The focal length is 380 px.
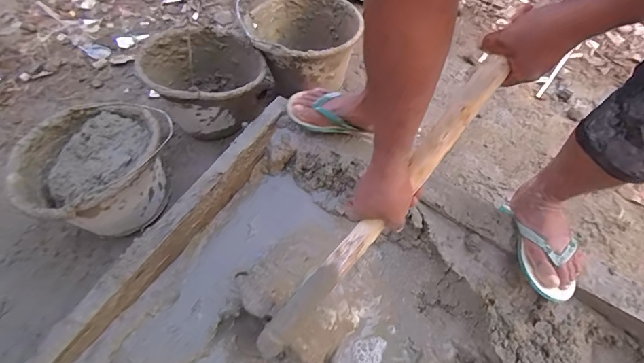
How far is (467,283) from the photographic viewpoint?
0.772 metres

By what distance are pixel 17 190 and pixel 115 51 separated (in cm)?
63.1

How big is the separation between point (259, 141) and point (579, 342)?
782 mm

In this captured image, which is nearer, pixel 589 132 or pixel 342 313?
pixel 589 132

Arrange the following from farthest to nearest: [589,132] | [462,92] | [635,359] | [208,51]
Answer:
[208,51], [635,359], [589,132], [462,92]

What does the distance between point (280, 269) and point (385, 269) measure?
0.746 ft

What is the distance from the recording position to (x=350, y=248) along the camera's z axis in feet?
1.904

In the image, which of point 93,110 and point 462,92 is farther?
point 93,110

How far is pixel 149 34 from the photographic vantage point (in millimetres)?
1310

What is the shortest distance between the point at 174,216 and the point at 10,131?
2.178 ft

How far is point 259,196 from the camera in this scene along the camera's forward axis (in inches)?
36.61

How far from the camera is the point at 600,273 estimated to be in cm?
73.8

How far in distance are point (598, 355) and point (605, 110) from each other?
52.7cm

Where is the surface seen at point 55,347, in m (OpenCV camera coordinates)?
(-0.469, 0.292, 0.706)

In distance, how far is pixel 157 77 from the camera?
101.6cm

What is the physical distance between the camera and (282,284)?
748 mm

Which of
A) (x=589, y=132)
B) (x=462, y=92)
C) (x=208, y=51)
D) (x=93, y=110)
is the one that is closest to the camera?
(x=462, y=92)

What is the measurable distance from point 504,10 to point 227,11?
3.172ft

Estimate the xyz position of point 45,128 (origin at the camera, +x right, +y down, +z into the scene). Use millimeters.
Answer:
(-613, -119, 869)

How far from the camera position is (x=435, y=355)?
74.9 cm

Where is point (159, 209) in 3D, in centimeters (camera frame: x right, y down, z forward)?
(-39.4, 6.6, 94.8)

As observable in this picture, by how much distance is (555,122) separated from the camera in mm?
1076
